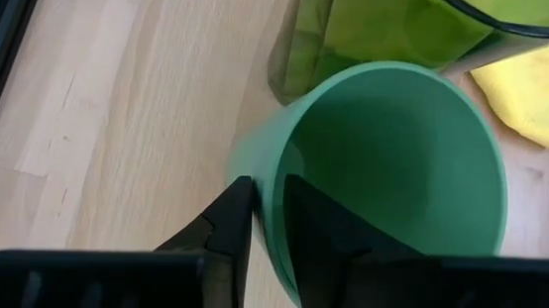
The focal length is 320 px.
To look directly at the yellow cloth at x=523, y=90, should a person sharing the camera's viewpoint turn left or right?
right
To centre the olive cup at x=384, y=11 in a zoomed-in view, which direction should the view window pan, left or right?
right
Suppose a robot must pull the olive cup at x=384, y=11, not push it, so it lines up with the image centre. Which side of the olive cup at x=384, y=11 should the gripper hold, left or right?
left
